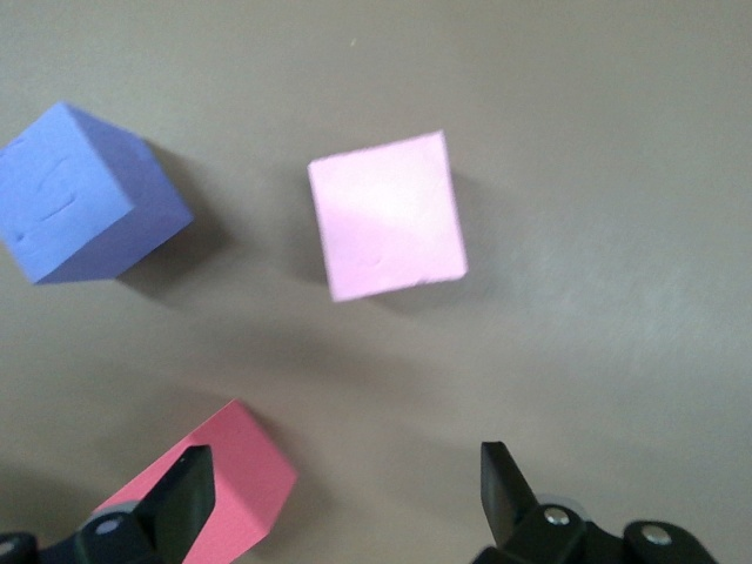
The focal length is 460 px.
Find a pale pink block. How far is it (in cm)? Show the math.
Position in the image: (384, 199)
Edges: (374, 147), (400, 286)
Size in the image = sqrt((400 - 374)**2 + (286 - 147)**2) = 141 px
Real size ~ 6.1 cm
Distance = focal length * real size / size in the image = 460 * 6.1 / 141 = 19.9 cm
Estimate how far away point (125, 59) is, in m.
0.260
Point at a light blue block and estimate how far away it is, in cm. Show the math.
Position in the image: (89, 202)
Edges: (30, 126), (125, 268)
Size in the image = sqrt((125 - 30)**2 + (268 - 126)**2) = 171 px
Real size ~ 8.1 cm
Distance = focal length * real size / size in the image = 460 * 8.1 / 171 = 21.8 cm
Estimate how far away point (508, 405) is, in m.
0.257
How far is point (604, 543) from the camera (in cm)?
10.2
